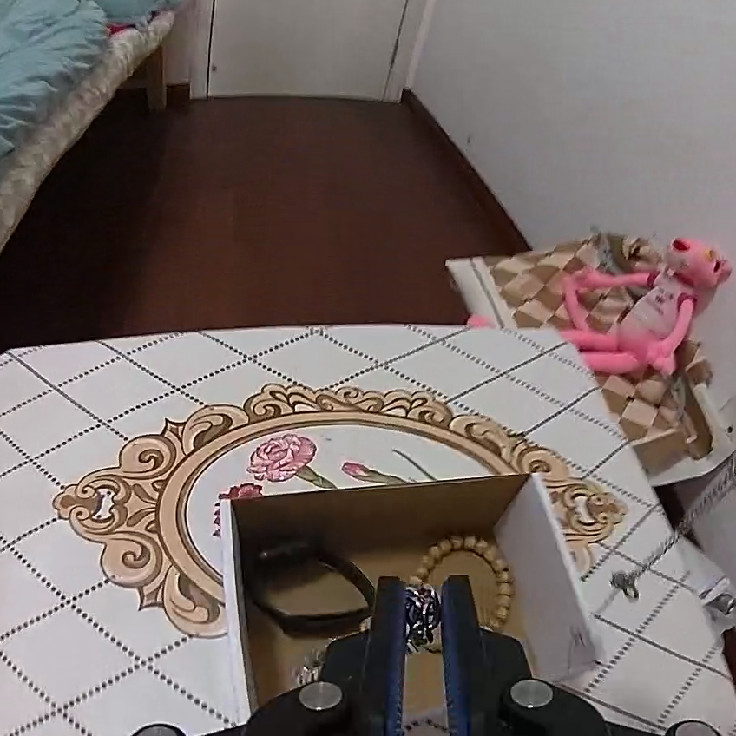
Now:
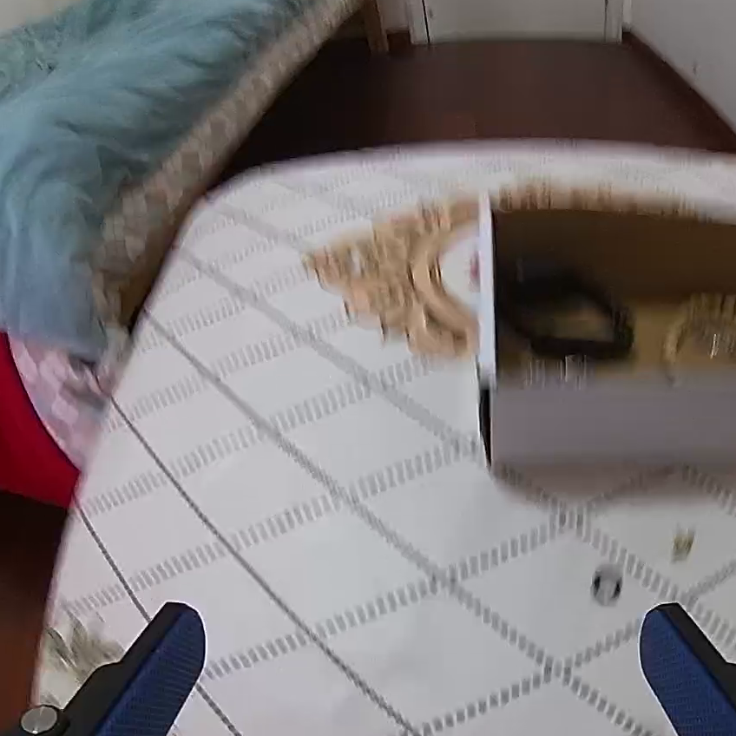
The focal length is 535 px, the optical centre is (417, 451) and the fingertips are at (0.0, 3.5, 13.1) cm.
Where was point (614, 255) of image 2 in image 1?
[355, 517]
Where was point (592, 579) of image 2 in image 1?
out of view
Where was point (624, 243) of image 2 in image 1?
[365, 506]
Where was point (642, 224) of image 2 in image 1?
[382, 493]
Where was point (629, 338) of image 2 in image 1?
[371, 601]
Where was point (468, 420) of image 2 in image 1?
[226, 696]
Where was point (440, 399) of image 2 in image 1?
[197, 675]
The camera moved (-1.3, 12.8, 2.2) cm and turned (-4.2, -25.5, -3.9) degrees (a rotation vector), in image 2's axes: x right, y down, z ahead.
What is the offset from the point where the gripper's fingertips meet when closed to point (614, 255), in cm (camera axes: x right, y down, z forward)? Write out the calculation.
Same point in image 1: (355, 517)
Lens distortion: too large to triangulate
Estimated depth ~ 27.1 cm
Right of the camera ~ 11.0 cm
Down from the camera ~ -11.0 cm
Offset = (right, down, depth) - fingertips = (11.0, -11.0, 27.1) - (0.0, 3.5, 13.1) = (11.0, -14.5, 14.0) cm
If I closed now, would that point be between the fingertips? no
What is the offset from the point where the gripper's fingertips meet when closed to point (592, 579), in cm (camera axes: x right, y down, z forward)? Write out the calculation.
Same point in image 1: out of view, so can't triangulate
Estimated depth ~ 22.3 cm
Right of the camera ~ 7.8 cm
Down from the camera ~ 5.7 cm
Offset = (right, down, depth) - fingertips = (7.8, 5.7, 22.3) - (0.0, 3.5, 13.1) = (7.8, 2.2, 9.2) cm
If I closed now, would that point be between the fingertips? no
